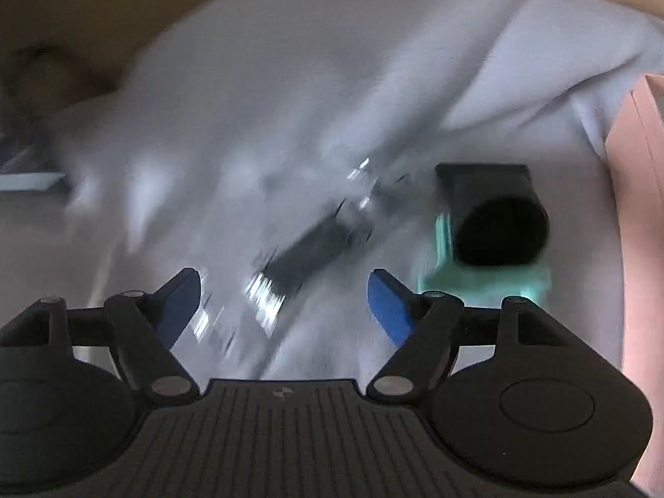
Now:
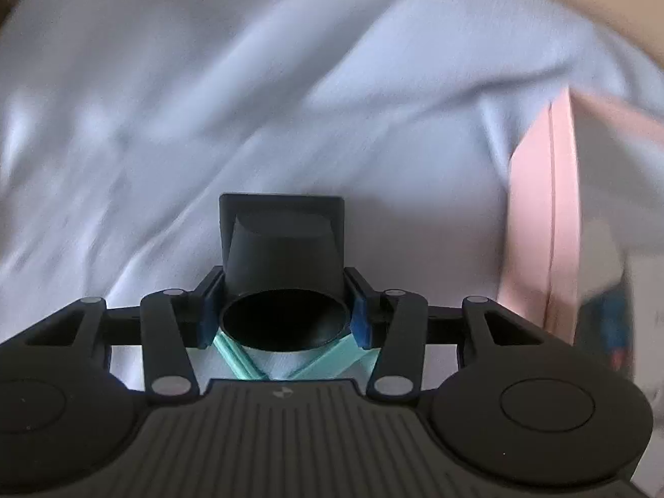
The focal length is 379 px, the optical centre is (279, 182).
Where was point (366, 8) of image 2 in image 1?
[483, 34]
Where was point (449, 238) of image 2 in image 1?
[577, 216]
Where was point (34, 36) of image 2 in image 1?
[166, 90]
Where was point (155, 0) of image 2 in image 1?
[298, 45]
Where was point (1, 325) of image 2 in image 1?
hidden
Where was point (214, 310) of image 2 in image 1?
on the gripper
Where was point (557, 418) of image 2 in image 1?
on the gripper
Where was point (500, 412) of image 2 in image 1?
on the gripper
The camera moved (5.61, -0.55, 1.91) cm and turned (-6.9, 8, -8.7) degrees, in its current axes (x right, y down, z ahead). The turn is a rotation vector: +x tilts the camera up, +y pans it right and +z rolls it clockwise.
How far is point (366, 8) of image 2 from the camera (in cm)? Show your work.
Match in image 1: (483, 34)
Lens distortion: too large to triangulate
Depth by eye ~ 15.0 cm
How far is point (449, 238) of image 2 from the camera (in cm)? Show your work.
Match in image 1: (577, 216)
Lens distortion: too large to triangulate
Depth by eye ~ 16.1 cm
